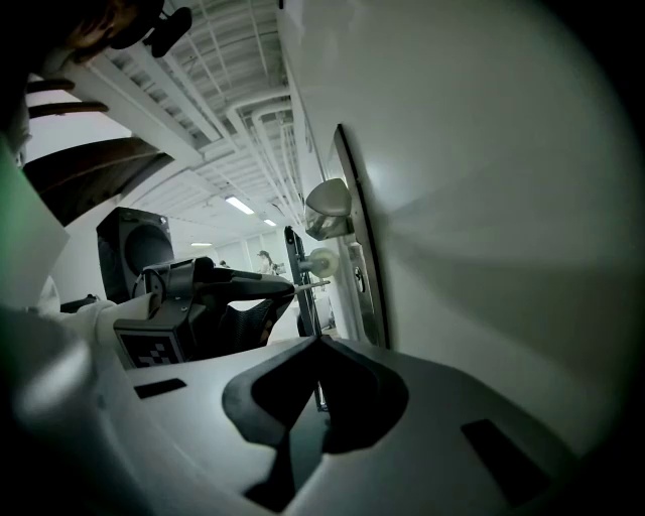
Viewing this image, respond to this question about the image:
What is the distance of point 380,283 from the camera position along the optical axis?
17.6 cm

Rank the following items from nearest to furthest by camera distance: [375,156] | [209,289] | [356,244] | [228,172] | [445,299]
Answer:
[445,299] < [375,156] < [209,289] < [356,244] < [228,172]

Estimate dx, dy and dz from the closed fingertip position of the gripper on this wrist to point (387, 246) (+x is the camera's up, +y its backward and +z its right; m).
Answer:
(0.067, -0.036, 0.073)

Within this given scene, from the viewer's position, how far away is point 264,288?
167 mm

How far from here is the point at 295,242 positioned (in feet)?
1.877

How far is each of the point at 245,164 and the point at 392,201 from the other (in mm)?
2692

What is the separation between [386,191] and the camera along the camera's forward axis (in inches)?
4.68

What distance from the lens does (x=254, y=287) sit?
0.162 meters

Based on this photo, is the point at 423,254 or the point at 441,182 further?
the point at 423,254

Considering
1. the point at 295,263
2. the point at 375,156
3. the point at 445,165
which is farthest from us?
the point at 295,263

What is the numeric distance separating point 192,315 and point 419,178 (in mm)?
192

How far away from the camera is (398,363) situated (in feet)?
0.215

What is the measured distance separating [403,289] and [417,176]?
9.6 cm

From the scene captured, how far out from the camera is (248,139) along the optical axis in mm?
1196

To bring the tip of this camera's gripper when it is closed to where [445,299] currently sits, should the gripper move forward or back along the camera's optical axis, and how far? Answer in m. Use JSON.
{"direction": "back", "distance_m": 0.026}

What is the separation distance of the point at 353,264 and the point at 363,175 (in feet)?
0.399

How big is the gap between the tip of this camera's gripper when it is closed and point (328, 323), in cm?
239.8

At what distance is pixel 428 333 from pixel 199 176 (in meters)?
2.925

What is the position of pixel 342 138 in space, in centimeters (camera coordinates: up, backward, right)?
(15.1, -15.8, 2.7)

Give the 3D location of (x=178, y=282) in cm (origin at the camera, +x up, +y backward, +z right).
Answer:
(-2.1, -11.5, -13.7)

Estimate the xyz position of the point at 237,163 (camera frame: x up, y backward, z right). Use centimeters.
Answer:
(147.5, -191.8, -126.3)

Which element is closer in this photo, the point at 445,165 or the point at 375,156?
the point at 445,165

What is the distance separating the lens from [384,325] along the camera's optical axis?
0.181 m

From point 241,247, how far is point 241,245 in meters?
0.075

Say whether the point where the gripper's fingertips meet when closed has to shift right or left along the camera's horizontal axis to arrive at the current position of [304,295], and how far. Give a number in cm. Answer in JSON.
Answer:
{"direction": "left", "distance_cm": 5.2}

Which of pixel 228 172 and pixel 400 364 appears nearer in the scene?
pixel 400 364

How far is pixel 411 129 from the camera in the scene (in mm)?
68
